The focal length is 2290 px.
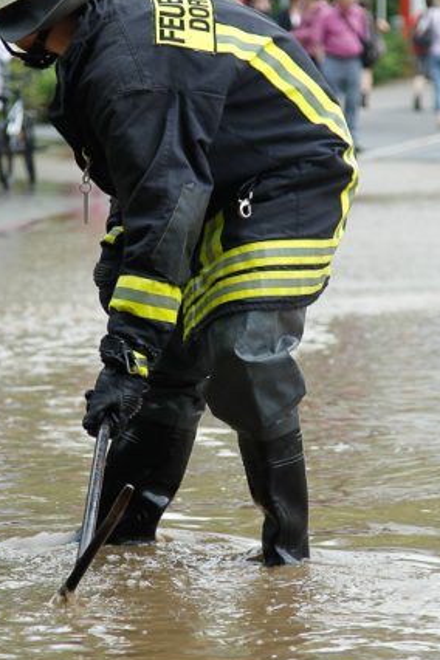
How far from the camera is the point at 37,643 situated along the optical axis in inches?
197

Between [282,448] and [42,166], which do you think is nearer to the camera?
[282,448]

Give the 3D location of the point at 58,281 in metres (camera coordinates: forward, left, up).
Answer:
(12.29, 0.87, 0.26)

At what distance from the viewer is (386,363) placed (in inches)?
368

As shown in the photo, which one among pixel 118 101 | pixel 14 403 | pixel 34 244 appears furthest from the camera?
pixel 34 244

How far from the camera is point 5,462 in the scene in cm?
717

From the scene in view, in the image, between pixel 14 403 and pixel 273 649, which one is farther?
pixel 14 403

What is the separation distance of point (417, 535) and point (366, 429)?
1682mm

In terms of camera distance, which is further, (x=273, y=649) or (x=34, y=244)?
(x=34, y=244)

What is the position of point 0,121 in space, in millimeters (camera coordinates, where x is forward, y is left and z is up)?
(17921, 1716, 1631)

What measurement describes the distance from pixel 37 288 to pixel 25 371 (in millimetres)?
2838

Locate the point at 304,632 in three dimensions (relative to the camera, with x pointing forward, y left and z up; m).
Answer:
(5.11, -0.19, -0.67)

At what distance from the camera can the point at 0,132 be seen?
17845 mm

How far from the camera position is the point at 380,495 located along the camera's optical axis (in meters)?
6.67

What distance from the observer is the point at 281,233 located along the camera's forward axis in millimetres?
5352

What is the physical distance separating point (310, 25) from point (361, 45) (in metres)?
0.54

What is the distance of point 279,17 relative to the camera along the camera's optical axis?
68.2 ft

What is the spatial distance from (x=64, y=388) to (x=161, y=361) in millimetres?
2893

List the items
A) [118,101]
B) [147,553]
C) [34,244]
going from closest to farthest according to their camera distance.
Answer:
1. [118,101]
2. [147,553]
3. [34,244]

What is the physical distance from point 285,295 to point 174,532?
3.46 ft

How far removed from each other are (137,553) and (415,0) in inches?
1277

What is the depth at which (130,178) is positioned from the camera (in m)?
5.03

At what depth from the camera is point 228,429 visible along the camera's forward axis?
7.83m
